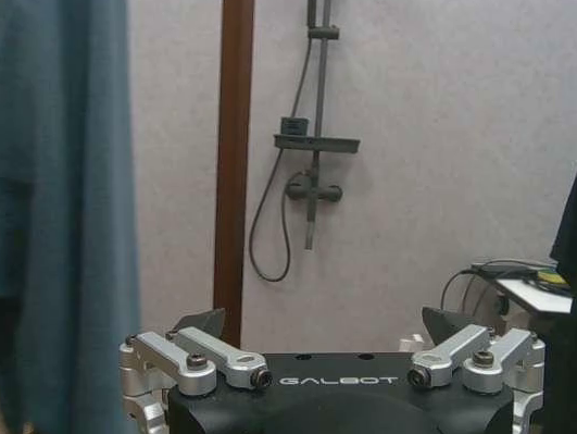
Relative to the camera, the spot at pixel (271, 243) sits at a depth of 154 cm.
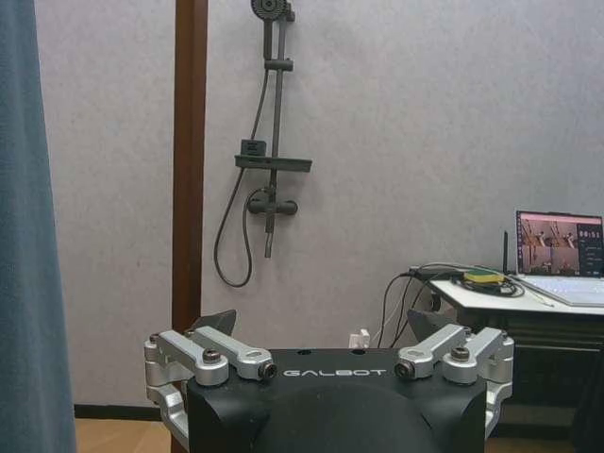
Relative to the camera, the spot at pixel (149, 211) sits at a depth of 147 cm.
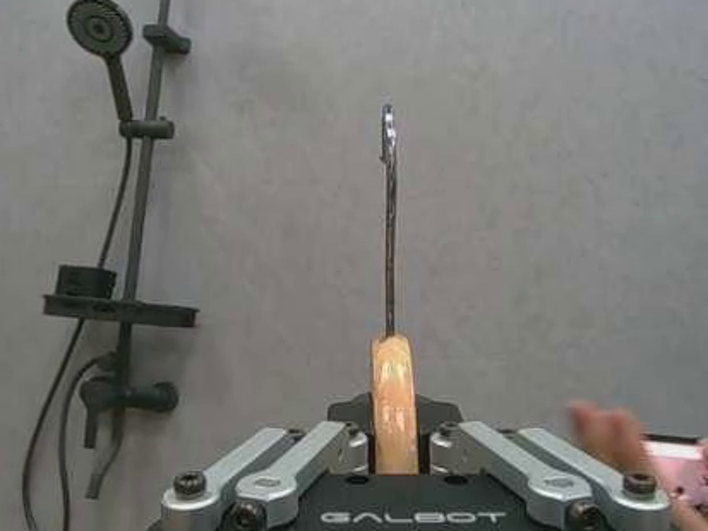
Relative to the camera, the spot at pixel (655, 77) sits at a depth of 119 cm.
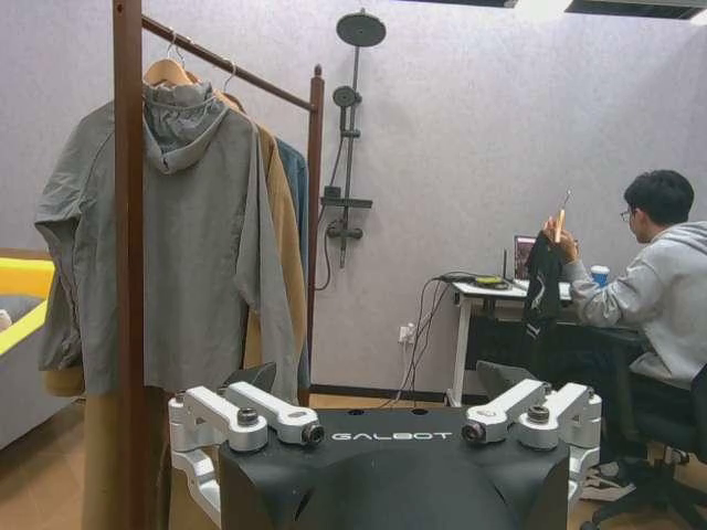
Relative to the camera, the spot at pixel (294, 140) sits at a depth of 235 cm.
